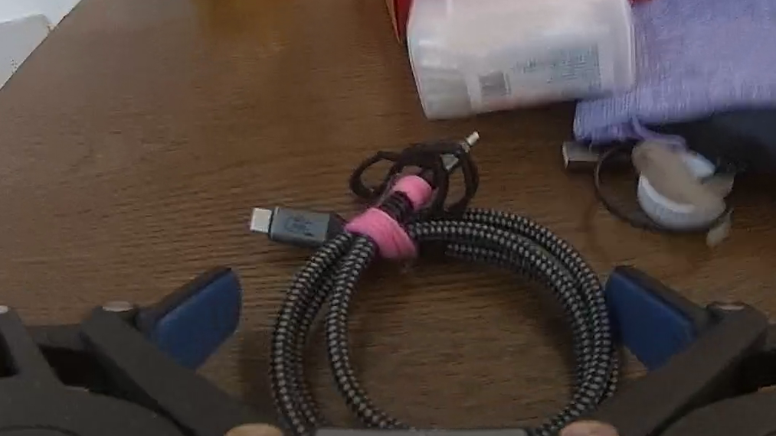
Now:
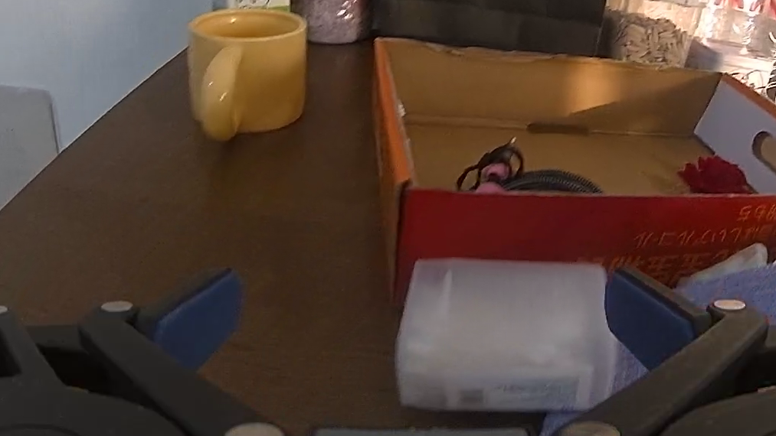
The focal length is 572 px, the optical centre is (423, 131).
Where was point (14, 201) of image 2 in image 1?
[22, 68]
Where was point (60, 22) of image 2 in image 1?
out of view
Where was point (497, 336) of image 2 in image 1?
[506, 17]
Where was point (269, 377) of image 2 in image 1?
[288, 126]
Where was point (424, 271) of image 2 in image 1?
out of view
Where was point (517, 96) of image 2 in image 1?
out of view
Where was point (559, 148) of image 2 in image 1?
out of view
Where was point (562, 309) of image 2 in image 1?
out of view
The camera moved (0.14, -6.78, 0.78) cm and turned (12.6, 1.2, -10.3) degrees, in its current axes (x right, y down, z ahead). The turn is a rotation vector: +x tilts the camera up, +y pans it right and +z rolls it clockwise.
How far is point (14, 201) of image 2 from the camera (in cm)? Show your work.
In image 1: (22, 68)
Lens distortion: too large to triangulate
Estimated depth ~ 30.4 cm
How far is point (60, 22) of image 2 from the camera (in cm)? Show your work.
In image 1: out of view, so can't triangulate
Estimated depth ~ 76.5 cm
